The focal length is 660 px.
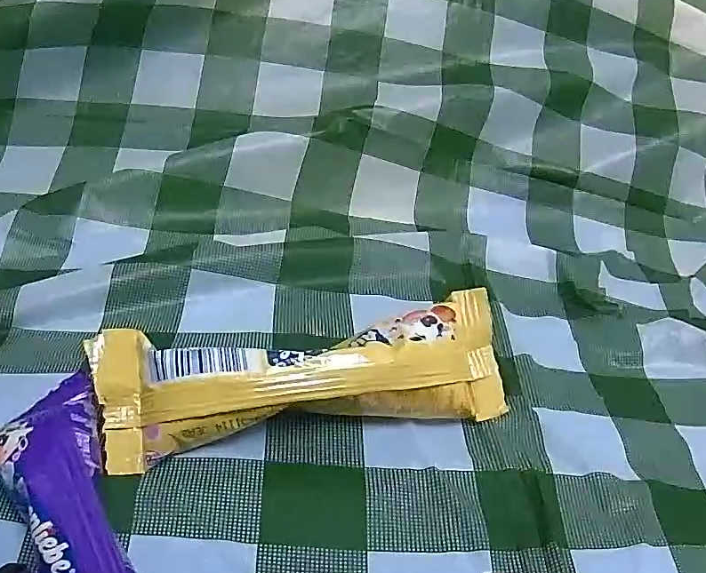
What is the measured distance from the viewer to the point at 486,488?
0.562 ft

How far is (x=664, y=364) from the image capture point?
0.24 metres

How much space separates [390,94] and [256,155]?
0.08m

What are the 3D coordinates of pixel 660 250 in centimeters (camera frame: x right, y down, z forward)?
(16.4, -2.6, 33.0)

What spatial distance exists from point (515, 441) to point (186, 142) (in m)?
0.20

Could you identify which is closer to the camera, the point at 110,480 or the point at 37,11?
the point at 110,480

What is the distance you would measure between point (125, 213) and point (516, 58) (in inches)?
8.56

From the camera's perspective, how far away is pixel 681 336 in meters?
0.25

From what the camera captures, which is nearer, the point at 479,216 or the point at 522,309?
the point at 522,309

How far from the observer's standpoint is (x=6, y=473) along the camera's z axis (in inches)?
5.13

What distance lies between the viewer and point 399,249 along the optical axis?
0.28 metres

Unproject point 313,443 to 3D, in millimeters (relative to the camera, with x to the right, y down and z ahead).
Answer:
(-11, 43, 177)

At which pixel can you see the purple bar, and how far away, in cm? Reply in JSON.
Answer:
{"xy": [84, 554], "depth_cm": 11.3}

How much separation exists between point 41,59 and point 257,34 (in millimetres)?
105

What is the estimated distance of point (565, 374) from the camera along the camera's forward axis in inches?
8.73

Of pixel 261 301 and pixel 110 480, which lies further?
pixel 261 301

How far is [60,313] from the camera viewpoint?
8.38 inches

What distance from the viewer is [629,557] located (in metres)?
0.15
